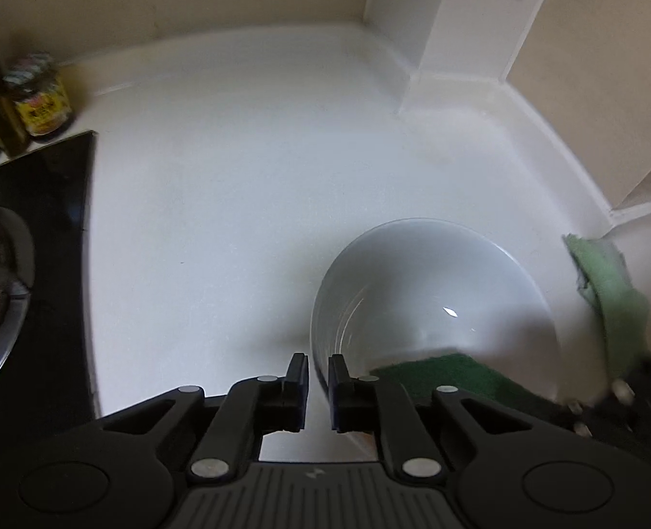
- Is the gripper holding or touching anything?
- The left edge of the bowl appears to be between the gripper's fingers, though it isn't clear whether they are touching it.
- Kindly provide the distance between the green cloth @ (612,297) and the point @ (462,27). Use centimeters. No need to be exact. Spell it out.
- Thirty-four centimetres.
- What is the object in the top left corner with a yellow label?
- A glass jar
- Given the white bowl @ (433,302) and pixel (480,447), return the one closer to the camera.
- Pixel (480,447).
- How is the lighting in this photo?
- The lighting is soft and a little dim, with darker areas towards the corners.
